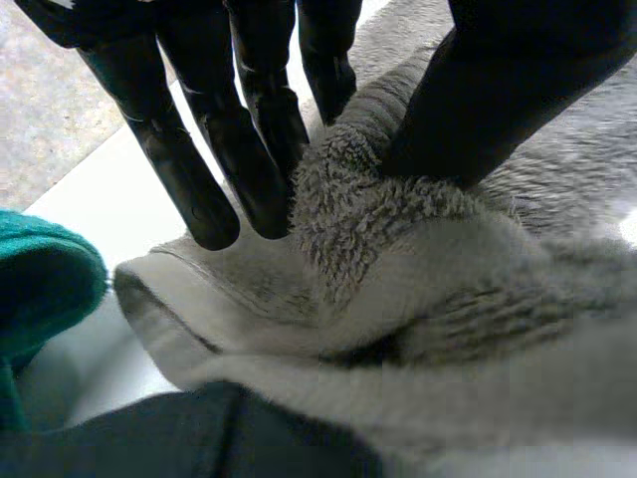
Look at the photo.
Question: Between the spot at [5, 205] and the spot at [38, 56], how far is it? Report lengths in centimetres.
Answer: 18.9 cm

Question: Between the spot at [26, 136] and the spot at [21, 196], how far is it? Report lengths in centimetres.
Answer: 7.7 cm

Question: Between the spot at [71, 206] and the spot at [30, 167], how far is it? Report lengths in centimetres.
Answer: 10.8 cm

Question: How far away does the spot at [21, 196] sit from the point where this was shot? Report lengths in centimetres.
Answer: 49.8 cm

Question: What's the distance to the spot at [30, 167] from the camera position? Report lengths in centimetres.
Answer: 49.4 cm

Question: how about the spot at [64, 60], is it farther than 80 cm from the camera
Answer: no

